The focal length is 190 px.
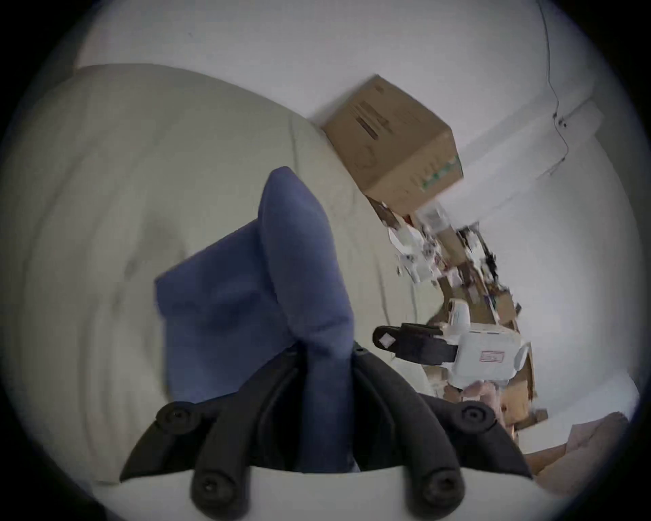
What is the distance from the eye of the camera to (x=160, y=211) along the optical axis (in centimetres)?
20.6

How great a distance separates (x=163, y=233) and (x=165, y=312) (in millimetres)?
111

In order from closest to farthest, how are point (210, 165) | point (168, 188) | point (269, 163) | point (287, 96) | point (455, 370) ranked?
1. point (455, 370)
2. point (168, 188)
3. point (210, 165)
4. point (269, 163)
5. point (287, 96)

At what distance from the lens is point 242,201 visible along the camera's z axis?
12.99 inches

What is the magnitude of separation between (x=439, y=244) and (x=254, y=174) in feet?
5.415

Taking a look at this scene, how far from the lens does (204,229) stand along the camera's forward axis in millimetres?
250

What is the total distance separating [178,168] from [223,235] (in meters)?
0.163

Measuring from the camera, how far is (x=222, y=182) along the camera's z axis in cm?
31.5

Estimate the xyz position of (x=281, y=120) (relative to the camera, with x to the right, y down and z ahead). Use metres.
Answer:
(-0.191, -0.612, 0.685)

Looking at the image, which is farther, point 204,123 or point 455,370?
point 204,123

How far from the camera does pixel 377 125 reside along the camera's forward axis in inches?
30.08

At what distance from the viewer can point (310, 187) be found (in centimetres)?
53.3

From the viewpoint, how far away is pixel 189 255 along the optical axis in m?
0.217

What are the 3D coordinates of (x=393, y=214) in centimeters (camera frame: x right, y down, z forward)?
(39.9, -27.7, 107.8)

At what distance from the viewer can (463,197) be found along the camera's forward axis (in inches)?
71.65

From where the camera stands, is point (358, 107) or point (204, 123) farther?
point (358, 107)

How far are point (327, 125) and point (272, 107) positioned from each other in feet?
1.267

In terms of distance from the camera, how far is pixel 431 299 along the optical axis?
834 millimetres

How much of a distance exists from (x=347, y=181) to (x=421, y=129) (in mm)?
408

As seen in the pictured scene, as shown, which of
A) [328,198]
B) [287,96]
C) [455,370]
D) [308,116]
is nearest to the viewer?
[455,370]

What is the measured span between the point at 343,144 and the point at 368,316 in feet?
2.894

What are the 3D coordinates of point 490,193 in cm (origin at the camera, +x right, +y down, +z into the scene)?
(205.5, -84.2, 173.4)

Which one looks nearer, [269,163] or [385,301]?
[269,163]
